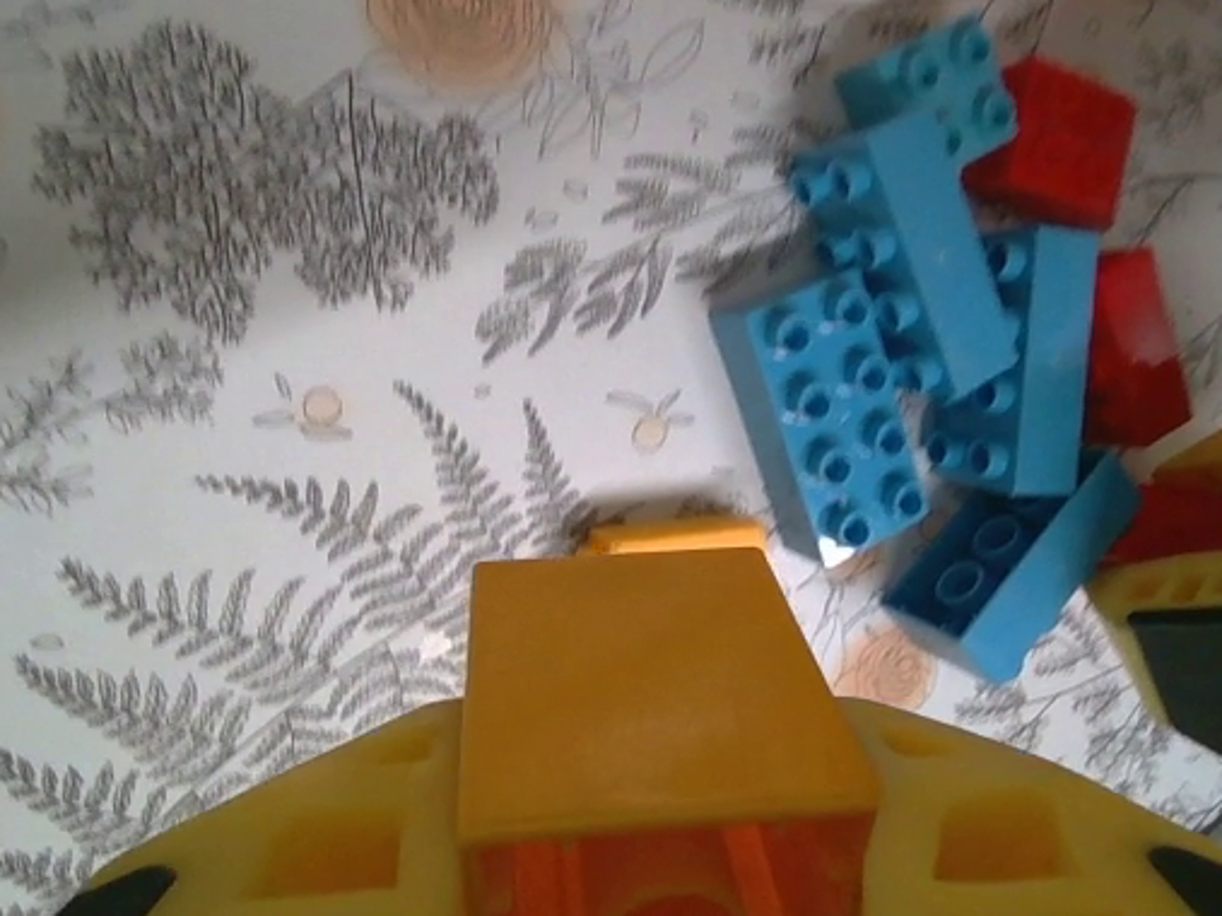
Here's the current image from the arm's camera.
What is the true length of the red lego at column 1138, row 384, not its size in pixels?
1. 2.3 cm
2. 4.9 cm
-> 2. 4.9 cm
